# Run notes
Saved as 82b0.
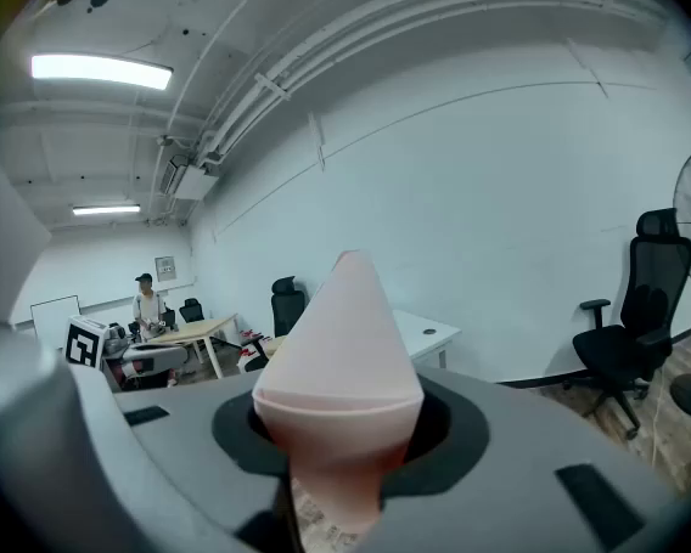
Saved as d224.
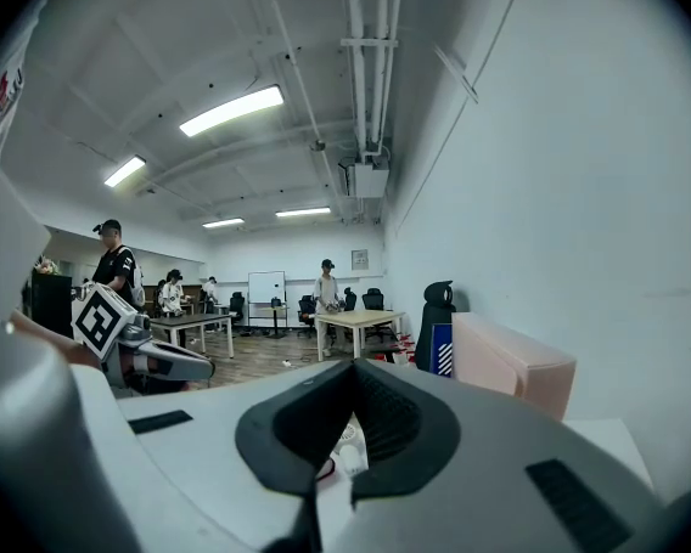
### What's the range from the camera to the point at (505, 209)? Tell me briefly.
Close to 0.64 m.

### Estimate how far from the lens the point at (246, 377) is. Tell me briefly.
About 2.37 m.

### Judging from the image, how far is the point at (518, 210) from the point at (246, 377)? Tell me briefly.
I get 3.34 m.

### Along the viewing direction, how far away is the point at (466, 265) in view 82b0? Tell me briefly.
I'd say 1.10 m.

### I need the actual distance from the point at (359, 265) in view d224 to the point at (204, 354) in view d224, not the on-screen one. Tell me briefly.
It's about 4.39 m.

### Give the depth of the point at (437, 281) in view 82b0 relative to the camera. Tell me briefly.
Approximately 1.22 m.

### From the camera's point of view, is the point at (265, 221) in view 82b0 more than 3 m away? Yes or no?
no

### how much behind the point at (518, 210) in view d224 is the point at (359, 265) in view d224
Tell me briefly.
I'd say 4.77 m.

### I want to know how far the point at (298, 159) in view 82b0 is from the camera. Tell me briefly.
1.65 m from the camera.

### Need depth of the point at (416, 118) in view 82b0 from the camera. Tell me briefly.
1.03 m.

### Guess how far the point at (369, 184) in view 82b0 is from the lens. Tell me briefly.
The point at (369, 184) in view 82b0 sits about 1.33 m away.

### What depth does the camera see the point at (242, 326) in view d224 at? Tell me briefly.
Close to 5.61 m.

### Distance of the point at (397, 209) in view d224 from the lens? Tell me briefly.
3.01 m, roughly.

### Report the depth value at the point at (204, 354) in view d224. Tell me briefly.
Approximately 3.11 m.

